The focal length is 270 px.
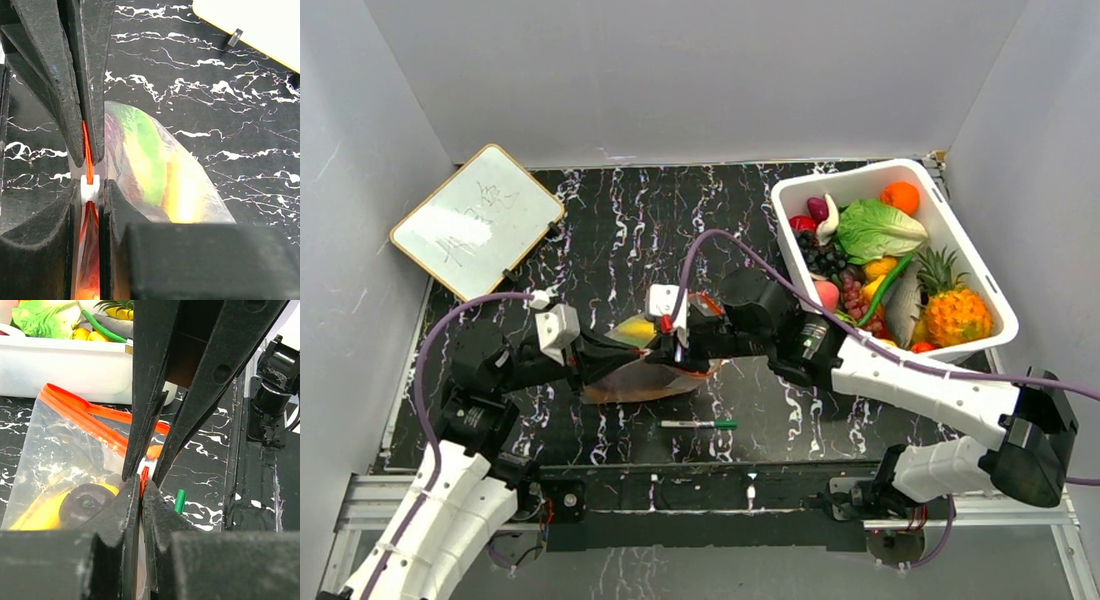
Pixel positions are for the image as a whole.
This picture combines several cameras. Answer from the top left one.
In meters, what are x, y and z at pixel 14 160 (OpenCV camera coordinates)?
(-0.186, 0.015, 0.348)

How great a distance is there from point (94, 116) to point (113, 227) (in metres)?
0.062

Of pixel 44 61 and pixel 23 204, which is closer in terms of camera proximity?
pixel 44 61

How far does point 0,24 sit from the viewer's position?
0.411 feet

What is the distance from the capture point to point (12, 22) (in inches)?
4.98

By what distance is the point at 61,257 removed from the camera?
0.194 ft

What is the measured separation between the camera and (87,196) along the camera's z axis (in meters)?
0.126

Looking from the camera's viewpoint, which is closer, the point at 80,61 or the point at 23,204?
the point at 80,61

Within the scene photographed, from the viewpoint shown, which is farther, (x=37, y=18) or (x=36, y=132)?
(x=36, y=132)

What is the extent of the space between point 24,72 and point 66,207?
3.60 inches

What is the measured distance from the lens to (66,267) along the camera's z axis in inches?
2.70

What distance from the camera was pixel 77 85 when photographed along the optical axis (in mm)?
122

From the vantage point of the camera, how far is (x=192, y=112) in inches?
18.07

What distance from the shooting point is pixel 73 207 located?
97 mm

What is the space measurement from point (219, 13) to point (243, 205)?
332 mm

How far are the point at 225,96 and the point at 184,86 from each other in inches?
2.89

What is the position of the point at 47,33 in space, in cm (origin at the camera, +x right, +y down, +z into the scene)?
(-4.0, -4.6, 10.3)
